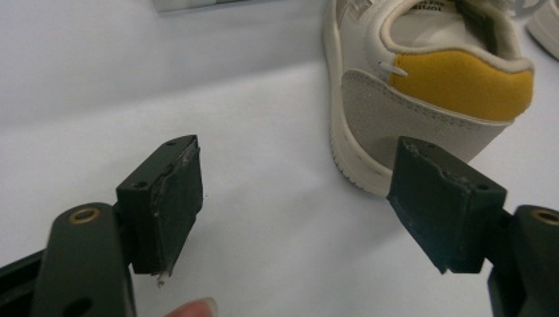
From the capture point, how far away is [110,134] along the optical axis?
12.8cm

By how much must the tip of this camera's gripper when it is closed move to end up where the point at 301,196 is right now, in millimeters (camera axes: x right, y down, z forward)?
(5, 22, 24)

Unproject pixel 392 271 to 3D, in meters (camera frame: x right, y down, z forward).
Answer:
(0.049, 0.049, 0.123)

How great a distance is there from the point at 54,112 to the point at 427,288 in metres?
0.182

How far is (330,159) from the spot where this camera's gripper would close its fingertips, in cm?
4.2

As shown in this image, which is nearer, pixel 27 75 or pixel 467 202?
pixel 467 202

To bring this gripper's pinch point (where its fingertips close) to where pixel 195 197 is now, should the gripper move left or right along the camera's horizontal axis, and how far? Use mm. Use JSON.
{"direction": "left", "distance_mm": 32}

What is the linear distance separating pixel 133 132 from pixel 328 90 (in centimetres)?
10.4

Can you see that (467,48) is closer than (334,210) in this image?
Yes

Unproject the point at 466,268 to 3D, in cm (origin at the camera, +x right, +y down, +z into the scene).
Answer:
(4.8, 2.8, 7.3)

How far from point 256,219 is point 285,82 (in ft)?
0.261

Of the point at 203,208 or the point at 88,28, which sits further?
the point at 88,28

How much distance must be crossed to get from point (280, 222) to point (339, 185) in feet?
0.114

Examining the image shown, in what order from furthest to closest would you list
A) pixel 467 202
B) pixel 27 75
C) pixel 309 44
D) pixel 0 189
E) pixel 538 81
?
pixel 538 81 → pixel 309 44 → pixel 27 75 → pixel 0 189 → pixel 467 202

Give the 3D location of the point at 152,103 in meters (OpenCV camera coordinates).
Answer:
(-0.062, -0.027, 0.139)

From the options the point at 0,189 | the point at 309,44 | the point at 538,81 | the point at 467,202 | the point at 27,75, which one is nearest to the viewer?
the point at 467,202

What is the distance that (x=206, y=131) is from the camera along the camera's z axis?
13.8 cm

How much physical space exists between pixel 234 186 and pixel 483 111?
97mm

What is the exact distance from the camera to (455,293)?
0.407 ft

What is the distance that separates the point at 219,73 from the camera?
155 millimetres

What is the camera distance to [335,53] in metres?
0.149

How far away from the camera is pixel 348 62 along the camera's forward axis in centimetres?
10.9

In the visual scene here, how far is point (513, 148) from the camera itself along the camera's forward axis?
6.70 inches

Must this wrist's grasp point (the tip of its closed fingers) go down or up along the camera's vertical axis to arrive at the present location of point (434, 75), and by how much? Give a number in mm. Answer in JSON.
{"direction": "up", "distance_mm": 21}

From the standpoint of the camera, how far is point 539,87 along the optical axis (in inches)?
7.96

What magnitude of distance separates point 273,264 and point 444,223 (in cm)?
6.7

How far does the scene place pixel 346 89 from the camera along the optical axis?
4.20 inches
